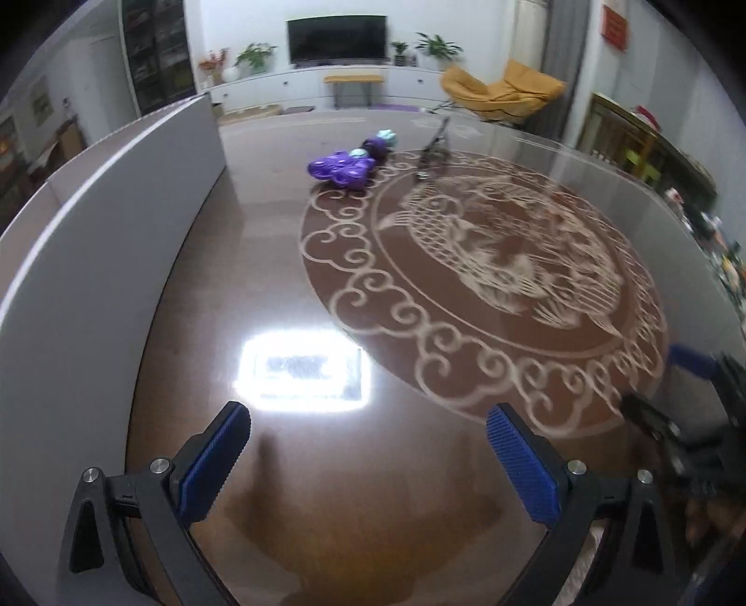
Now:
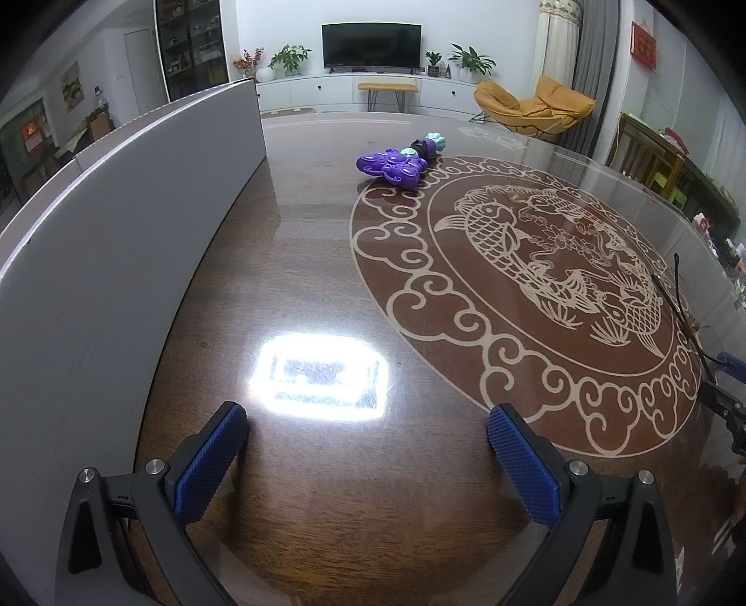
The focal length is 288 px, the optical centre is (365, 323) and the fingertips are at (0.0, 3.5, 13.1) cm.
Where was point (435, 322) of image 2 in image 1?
[373, 316]
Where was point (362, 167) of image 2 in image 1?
[313, 172]
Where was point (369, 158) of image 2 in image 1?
[319, 163]
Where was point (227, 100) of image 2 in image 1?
[187, 118]
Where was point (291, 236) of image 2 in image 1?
[250, 242]
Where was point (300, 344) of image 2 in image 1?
[254, 345]
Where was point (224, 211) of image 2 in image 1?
[190, 220]
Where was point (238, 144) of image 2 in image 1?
[197, 160]
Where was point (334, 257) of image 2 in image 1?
[285, 261]
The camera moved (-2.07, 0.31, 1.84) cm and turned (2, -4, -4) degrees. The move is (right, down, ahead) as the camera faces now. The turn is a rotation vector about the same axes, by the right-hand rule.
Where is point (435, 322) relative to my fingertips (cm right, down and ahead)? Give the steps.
Same point in image 1: (373, 316)
Lens distortion: small
Without the rotation = (373, 316) rotated by (-2, 4, 4) degrees = (393, 327)
Parallax in x = 393 - 435 = -42 px
Pixels from centre = 393 - 365 = 28 px
Depth = (focal length * move right - pixels from centre * move ahead) / parallax = (288 * (-2.07) - 28 * 1.84) / (-42) = (-596.16 - 51.52) / (-42) = -647.68 / (-42) = 15.4 cm
Right of the camera = (x - centre x) * depth / focal length = (435 - 365) * 15.4 / 288 = 3.7 cm
Down from the camera = (y - centre y) * depth / focal length = (322 - 323) * 15.4 / 288 = -0.1 cm
From the fingertips = (right, down, depth) - fingertips = (3.7, -0.1, 15.4) - (0.0, 3.5, 13.1) = (3.7, -3.6, 2.3) cm
Would the fingertips close on that exact spot? no
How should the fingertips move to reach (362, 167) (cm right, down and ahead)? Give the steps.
Same point in image 1: (313, 172)
Lens distortion: too large to triangulate
Depth by eye: about 23.4 cm
Right of the camera: about -0.2 cm
Down from the camera: about -14.1 cm
From the fingertips = (right, down, depth) - fingertips = (-0.2, -14.1, 23.4) - (0.0, 3.5, 13.1) = (-0.2, -17.6, 10.3) cm
Would the fingertips close on that exact spot? no
